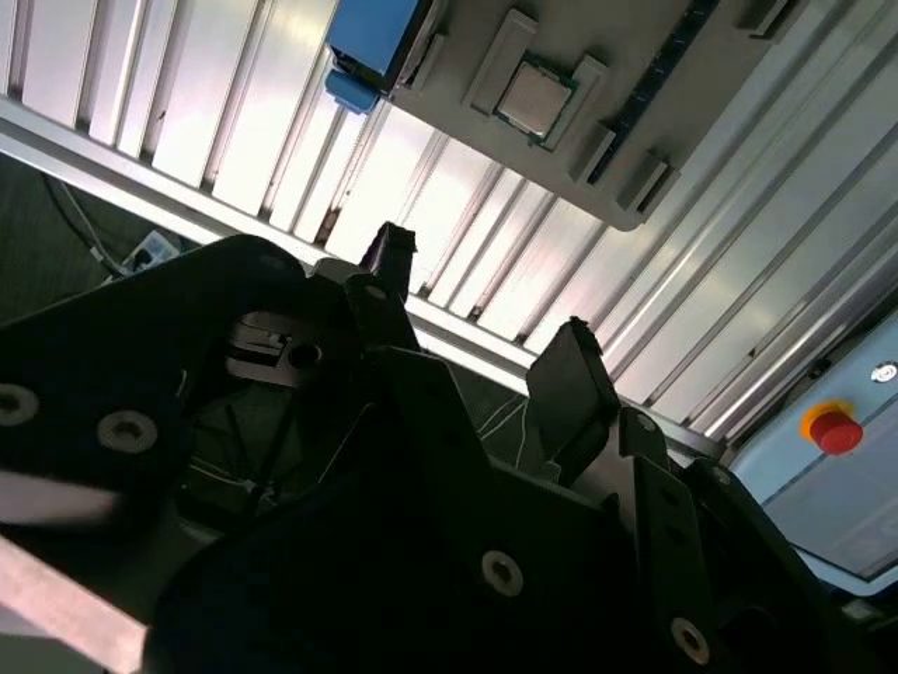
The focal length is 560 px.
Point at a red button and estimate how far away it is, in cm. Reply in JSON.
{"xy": [836, 434], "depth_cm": 37.7}
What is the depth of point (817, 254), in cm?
37.4
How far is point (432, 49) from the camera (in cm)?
27.8
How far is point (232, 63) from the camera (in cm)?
32.5
